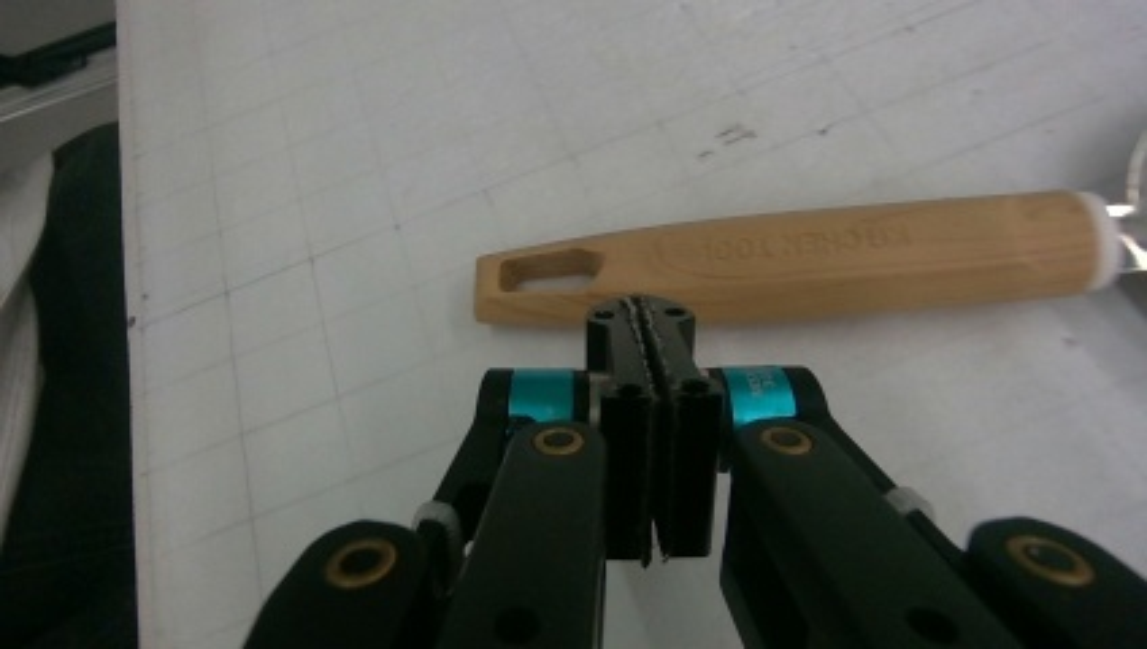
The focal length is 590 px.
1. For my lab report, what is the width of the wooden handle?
2 cm.
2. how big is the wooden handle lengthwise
12 cm.
